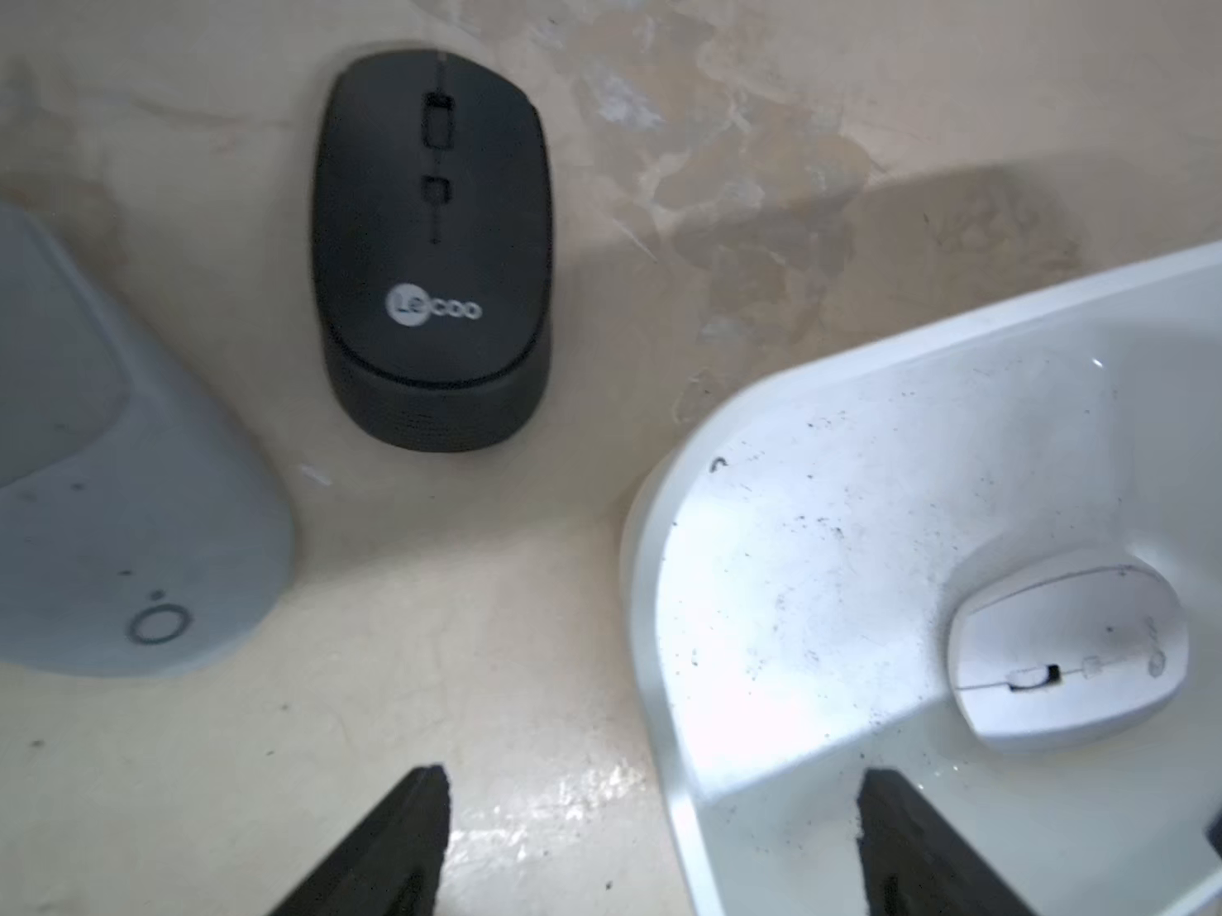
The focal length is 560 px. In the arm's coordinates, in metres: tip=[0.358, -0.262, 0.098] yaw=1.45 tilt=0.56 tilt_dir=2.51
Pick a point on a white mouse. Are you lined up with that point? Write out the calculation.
White mouse: at (1068, 642)
Going straight down, the gripper lands at: (586, 663)
Gap right in the picture ≈ 0.163 m
Gap up in the picture ≈ 0.000 m
Picture right, in the arm's axes = (cos(yaw), sin(yaw)) = (cos(1.45), sin(1.45)) = (0.121, 0.993)
Picture up, in the arm's axes = (-sin(yaw), cos(yaw)) = (-0.993, 0.121)
Move = gap right × picture right + gap up × picture up = 0.163 × (0.121, 0.993) + 0.000 × (-0.993, 0.121) = (0.020, 0.162) m
Goal = tip + move = (0.358, -0.262) + (0.020, 0.162) = (0.378, -0.100) m
Length of the move = √(0.020² + 0.162²) = 0.163 m
Lined up (within 0.02 m)? 0.163 ≥ 0.02, so no
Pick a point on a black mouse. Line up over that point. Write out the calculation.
Black mouse: at (434, 188)
Going straight down, the gripper lands at: (586, 663)
Gap right in the picture ≈ -0.042 m
Gap up in the picture ≈ 0.118 m
Picture right, in the arm's axes = (cos(yaw), sin(yaw)) = (cos(1.45), sin(1.45)) = (0.121, 0.993)
Picture up, in the arm's axes = (-sin(yaw), cos(yaw)) = (-0.993, 0.121)
Move = gap right × picture right + gap up × picture up = -0.042 × (0.121, 0.993) + 0.118 × (-0.993, 0.121) = (-0.122, -0.027) m
Goal = tip + move = (0.358, -0.262) + (-0.122, -0.027) = (0.236, -0.289) m
Length of the move = √((-0.122)² + (-0.027)²) = 0.125 m
Already lined up (within 0.02 m)? 0.125 ≥ 0.02, so no
